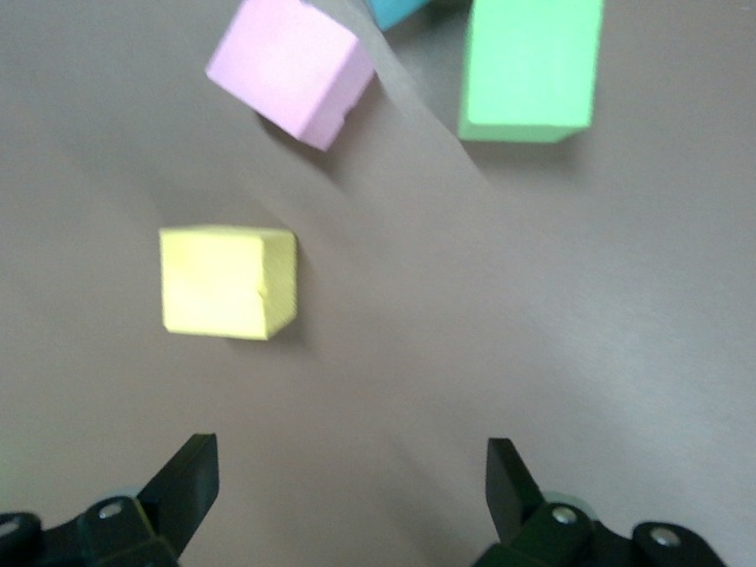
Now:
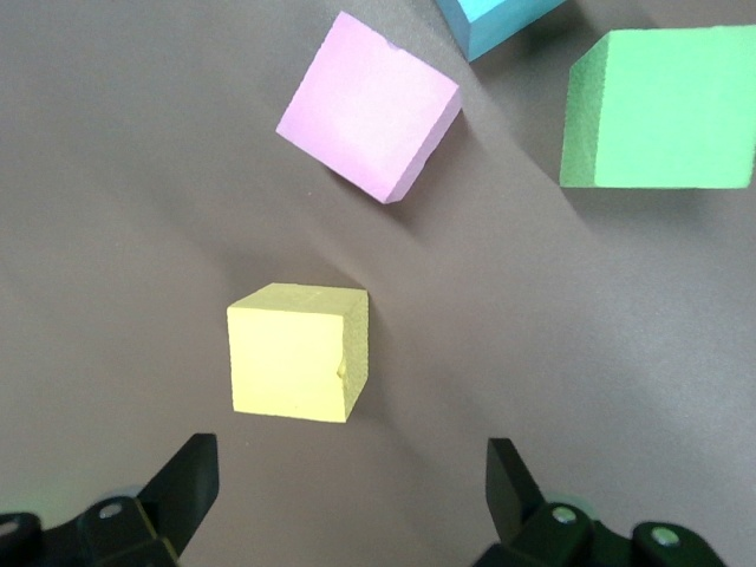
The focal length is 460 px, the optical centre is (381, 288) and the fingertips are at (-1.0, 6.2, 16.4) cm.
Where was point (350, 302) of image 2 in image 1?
[274, 235]
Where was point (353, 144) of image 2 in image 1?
[271, 85]
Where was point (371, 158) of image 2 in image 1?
[287, 97]
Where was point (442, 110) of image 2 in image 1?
[345, 59]
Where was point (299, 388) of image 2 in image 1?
[224, 306]
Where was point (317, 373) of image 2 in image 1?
[239, 292]
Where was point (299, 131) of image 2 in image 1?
[226, 74]
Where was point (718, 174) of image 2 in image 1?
[565, 113]
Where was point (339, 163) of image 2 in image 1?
[259, 101]
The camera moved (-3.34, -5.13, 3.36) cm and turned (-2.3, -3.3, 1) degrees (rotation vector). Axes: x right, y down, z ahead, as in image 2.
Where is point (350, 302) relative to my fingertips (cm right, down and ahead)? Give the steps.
Match in image 1: (274, 235)
Lens distortion: small
With the camera's turn undone = (274, 235) rotated by (2.3, 3.3, -1) degrees = (300, 219)
Shift in y = 219 - 302 = -83 px
Pixels from centre = 219 - 288 = -69 px
Depth = (focal length × move down - pixels from centre × move ahead) / shift = (460 × (-5.13) - (-69) × 3.36) / (-83) = (-2359.8 - (-231.84)) / (-83) = -2127.96 / (-83) = 25.6 cm
Right of the camera = (x - centre x) × depth / focal length = (350 - 381) × 25.6 / 460 = -1.7 cm
Down from the camera = (y - centre y) × depth / focal length = (302 - 288) × 25.6 / 460 = 0.8 cm
Offset = (right, down, depth) - fingertips = (-1.7, 0.8, 25.6) - (-1.0, 6.2, 16.4) = (-0.7, -5.4, 9.2) cm
If I closed now, would that point be between the fingertips? no
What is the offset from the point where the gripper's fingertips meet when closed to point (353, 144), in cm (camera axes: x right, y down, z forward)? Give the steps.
Match in image 1: (271, 85)
Lens distortion: small
With the camera's turn undone = (271, 85) rotated by (2.3, 3.3, -1) degrees = (293, 67)
Shift in y = 67 - 144 = -77 px
Pixels from centre = 67 - 288 = -221 px
Depth = (focal length × move down - pixels from centre × move ahead) / shift = (460 × (-5.13) - (-221) × 3.36) / (-77) = (-2359.8 - (-742.56)) / (-77) = -1617.24 / (-77) = 21.0 cm
Right of the camera = (x - centre x) × depth / focal length = (353 - 381) × 21.0 / 460 = -1.3 cm
Down from the camera = (y - centre y) × depth / focal length = (144 - 288) × 21.0 / 460 = -6.6 cm
Offset = (right, down, depth) - fingertips = (-1.3, -6.6, 21.0) - (-1.0, 6.2, 16.4) = (-0.3, -12.8, 4.6) cm
If I closed now, would that point be between the fingertips? no
